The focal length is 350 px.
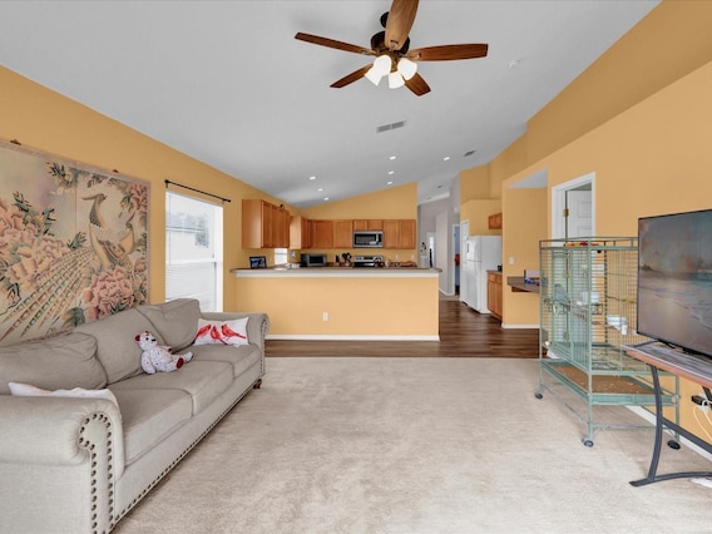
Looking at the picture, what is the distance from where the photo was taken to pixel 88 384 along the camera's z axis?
217 cm

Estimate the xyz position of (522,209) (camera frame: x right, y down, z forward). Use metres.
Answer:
(3.07, -1.05, 6.39)

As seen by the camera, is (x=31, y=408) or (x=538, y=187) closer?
(x=31, y=408)

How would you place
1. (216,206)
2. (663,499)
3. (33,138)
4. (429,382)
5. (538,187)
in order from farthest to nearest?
(538,187)
(216,206)
(429,382)
(33,138)
(663,499)

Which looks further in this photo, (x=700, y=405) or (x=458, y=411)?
(x=458, y=411)

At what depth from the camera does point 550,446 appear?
2.38 meters

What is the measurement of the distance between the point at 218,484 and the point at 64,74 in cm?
262

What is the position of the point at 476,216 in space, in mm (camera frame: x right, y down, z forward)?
(2757, -1149, 7906)

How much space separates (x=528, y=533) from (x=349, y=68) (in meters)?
3.14

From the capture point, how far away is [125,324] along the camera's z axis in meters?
2.69

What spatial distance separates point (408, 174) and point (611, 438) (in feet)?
19.2

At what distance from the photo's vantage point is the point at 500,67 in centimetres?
338

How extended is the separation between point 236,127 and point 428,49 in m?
2.02

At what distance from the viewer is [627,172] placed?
3040 mm

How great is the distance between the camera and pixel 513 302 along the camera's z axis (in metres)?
6.34

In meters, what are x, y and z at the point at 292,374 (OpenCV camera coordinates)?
(-0.68, 1.17, 3.92)

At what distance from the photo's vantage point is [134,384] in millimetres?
2389

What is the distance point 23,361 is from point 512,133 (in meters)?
6.50

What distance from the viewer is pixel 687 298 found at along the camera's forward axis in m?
1.79

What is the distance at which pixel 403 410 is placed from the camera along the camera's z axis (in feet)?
9.80

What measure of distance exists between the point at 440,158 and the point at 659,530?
5813 mm

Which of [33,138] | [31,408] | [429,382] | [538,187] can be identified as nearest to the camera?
[31,408]

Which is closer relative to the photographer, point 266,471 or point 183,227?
point 266,471
